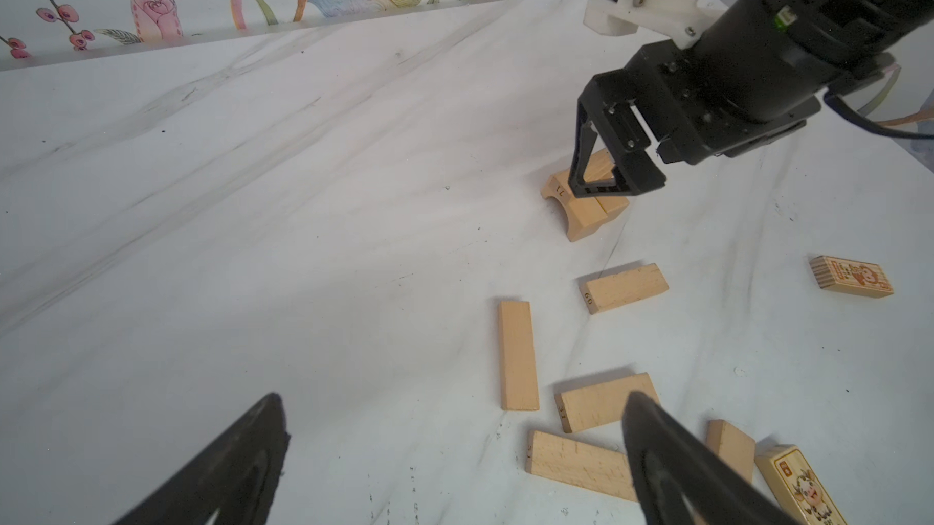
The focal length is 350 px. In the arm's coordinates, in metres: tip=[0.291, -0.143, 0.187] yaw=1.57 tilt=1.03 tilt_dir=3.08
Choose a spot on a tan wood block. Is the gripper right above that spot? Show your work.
Tan wood block: at (840, 275)
Where the gripper would land: (425, 437)
Offset right in the picture ≈ 0.399 m
Offset up in the picture ≈ 0.122 m
Picture right, in the arm's axes = (cos(yaw), sin(yaw)) = (cos(1.57), sin(1.57)) = (0.001, 1.000)
Picture up, in the arm's axes = (-sin(yaw), cos(yaw)) = (-1.000, 0.001)
Move = offset right * picture right + offset up * picture up = 0.399 * (0.001, 1.000) + 0.122 * (-1.000, 0.001) = (-0.122, 0.399) m
Goal = tip + move = (0.291, -0.143) + (-0.122, 0.399) = (0.169, 0.256) m
Distance to move = sqrt((-0.122)^2 + 0.399^2) = 0.417 m
Lined up (within 0.02 m)? 0.417 >= 0.02, so no
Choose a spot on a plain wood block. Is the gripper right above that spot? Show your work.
Plain wood block: at (591, 406)
Where the gripper would land: (425, 437)
Offset right in the picture ≈ 0.121 m
Offset up in the picture ≈ 0.017 m
Picture right, in the arm's axes = (cos(yaw), sin(yaw)) = (cos(1.57), sin(1.57)) = (0.001, 1.000)
Picture up, in the arm's axes = (-sin(yaw), cos(yaw)) = (-1.000, 0.001)
Move = offset right * picture right + offset up * picture up = 0.121 * (0.001, 1.000) + 0.017 * (-1.000, 0.001) = (-0.017, 0.121) m
Goal = tip + move = (0.291, -0.143) + (-0.017, 0.121) = (0.274, -0.022) m
Distance to move = sqrt((-0.017)^2 + 0.121^2) = 0.122 m
Lined up (within 0.02 m)? 0.122 >= 0.02, so no
